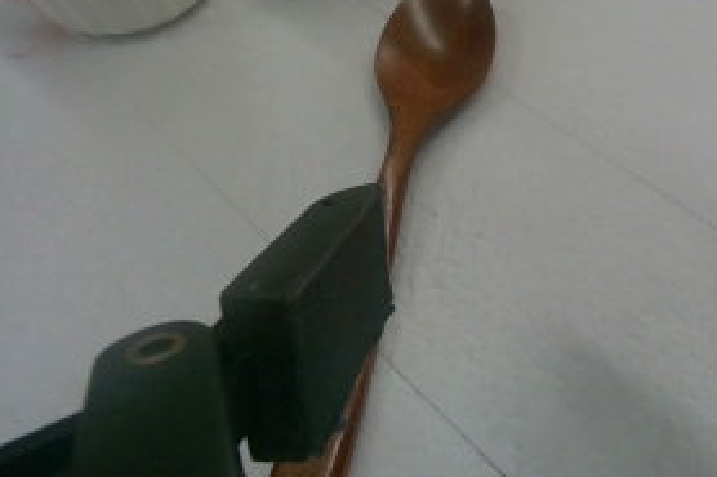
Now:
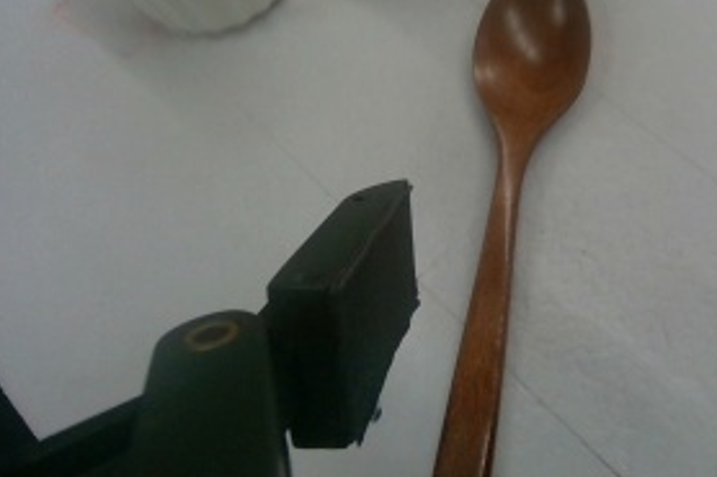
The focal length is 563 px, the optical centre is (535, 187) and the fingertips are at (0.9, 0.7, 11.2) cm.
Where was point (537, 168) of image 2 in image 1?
[436, 156]
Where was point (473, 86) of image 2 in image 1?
[374, 82]
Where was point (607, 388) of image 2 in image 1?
[496, 374]
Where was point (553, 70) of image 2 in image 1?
[456, 67]
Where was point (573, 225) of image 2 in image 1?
[470, 209]
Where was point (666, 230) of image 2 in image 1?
[569, 213]
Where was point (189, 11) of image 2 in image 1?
[92, 12]
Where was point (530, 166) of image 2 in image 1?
[426, 150]
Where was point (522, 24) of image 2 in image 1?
[428, 21]
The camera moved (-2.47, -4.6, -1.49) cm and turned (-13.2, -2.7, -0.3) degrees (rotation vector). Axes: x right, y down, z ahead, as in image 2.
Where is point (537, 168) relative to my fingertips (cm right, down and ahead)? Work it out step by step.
In image 1: (436, 156)
Lens distortion: small
Without the rotation = (436, 156) rotated by (13.2, 2.7, 0.3) degrees = (460, 22)
Disparity in y = 22 − 168 = -146 px
Pixels from centre = 22 − 187 = -165 px
Depth = (focal length × move down − pixels from centre × move ahead) / disparity = (563 × (-4.6) − (-165) × (-1.49)) / (-146) = (-2589.8 − 245.85) / (-146) = -2835.65 / (-146) = 19.4 cm
Right of the camera = (x − centre x) × depth / focal length = (537 − 535) × 19.4 / 563 = 0.1 cm
Down from the camera = (y − centre y) × depth / focal length = (168 − 187) × 19.4 / 563 = -0.7 cm
From the fingertips = (right, down, depth) − fingertips = (0.1, -0.7, 19.4) − (0.9, 0.7, 11.2) = (-0.8, -1.4, 8.2) cm
If I closed now, would that point be between the fingertips? no
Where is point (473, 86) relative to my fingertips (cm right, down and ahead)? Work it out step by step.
In image 1: (374, 82)
Lens distortion: small
Without the rotation = (374, 82) rotated by (13.2, 2.7, 0.3) degrees = (393, -59)
Disparity in y = -59 − 86 = -145 px
Pixels from centre = -59 − 187 = -246 px
Depth = (focal length × move down − pixels from centre × move ahead) / disparity = (563 × (-4.6) − (-246) × (-1.49)) / (-145) = (-2589.8 − 366.54) / (-145) = -2956.34 / (-145) = 20.4 cm
Right of the camera = (x − centre x) × depth / focal length = (473 − 535) × 20.4 / 563 = -2.2 cm
Down from the camera = (y − centre y) × depth / focal length = (86 − 187) × 20.4 / 563 = -3.7 cm
From the fingertips = (right, down, depth) − fingertips = (-2.2, -3.7, 20.4) − (0.9, 0.7, 11.2) = (-3.1, -4.4, 9.2) cm
If I closed now, would that point be between the fingertips? no
